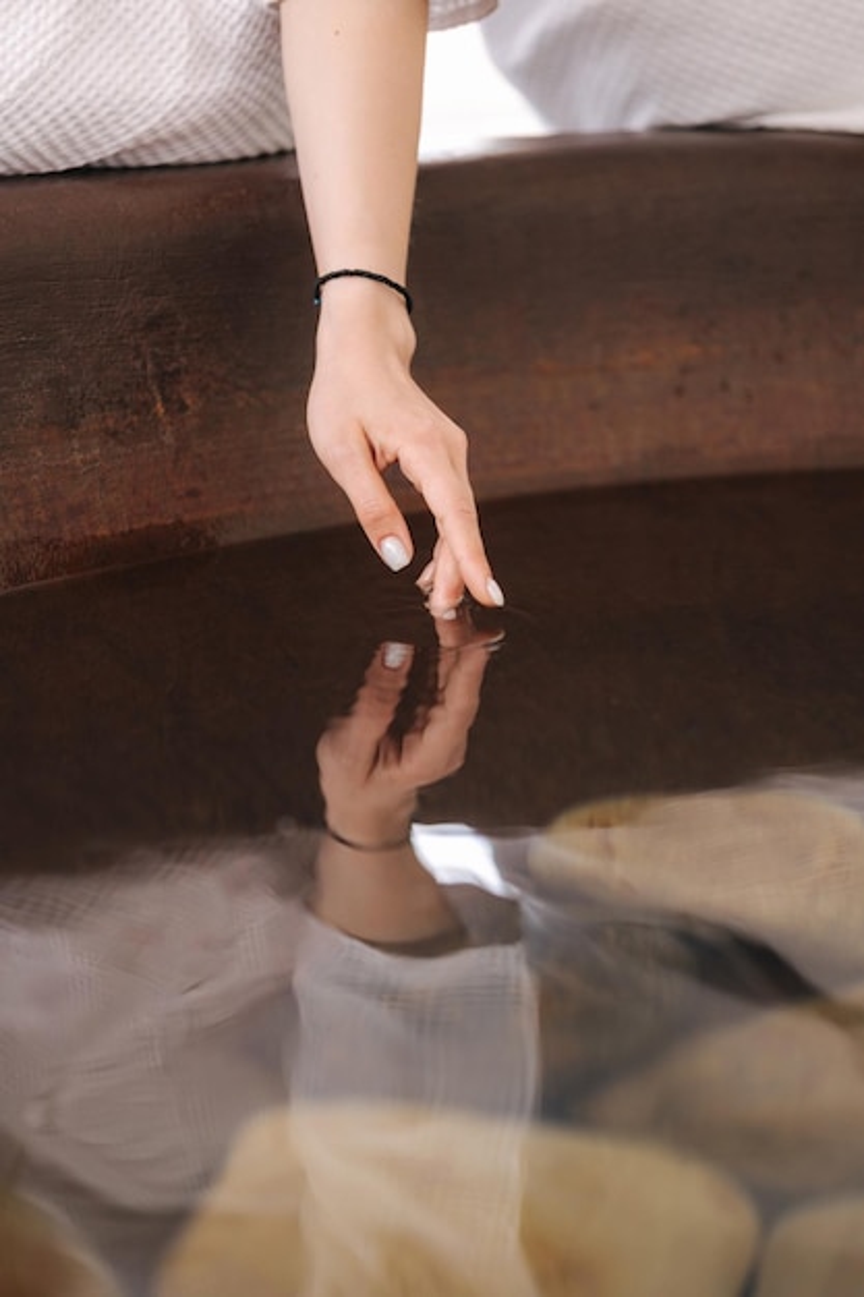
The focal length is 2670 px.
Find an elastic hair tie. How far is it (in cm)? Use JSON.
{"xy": [363, 276], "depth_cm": 157.4}
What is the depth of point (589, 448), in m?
1.829
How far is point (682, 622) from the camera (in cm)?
156.6
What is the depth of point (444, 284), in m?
1.759
